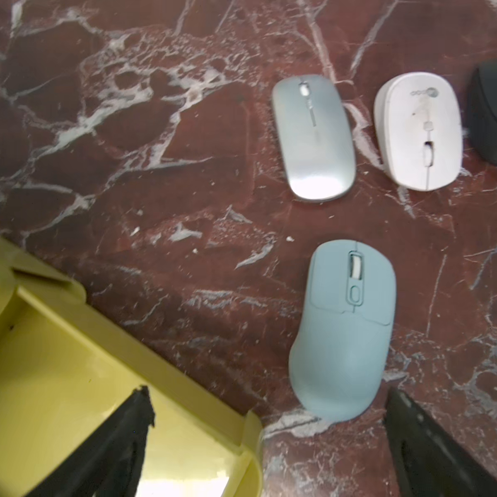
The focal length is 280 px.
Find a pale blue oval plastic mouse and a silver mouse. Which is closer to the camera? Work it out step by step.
Pale blue oval plastic mouse: pixel (340, 349), depth ≈ 16.6 cm
Silver mouse: pixel (315, 137), depth ≈ 21.5 cm
Depths: 16.6 < 21.5
Closer: pale blue oval plastic mouse
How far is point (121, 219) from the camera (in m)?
0.229
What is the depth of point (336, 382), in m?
0.167
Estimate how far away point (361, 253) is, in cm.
19.3
